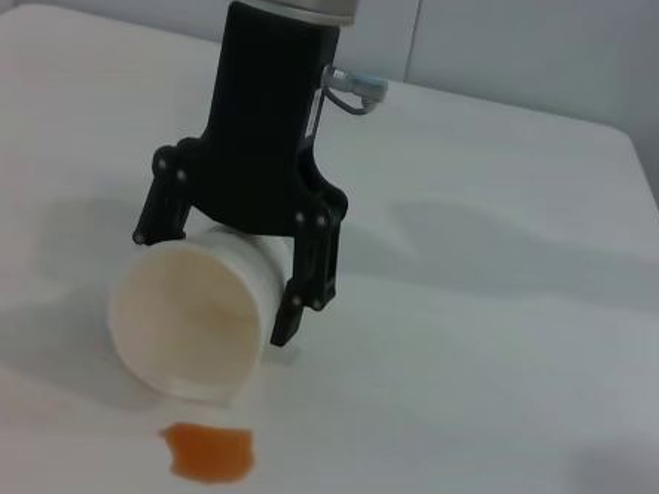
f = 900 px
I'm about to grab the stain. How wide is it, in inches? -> 1.3 in
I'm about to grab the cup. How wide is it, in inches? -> 2.8 in
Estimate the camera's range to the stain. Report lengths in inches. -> 14.7 in
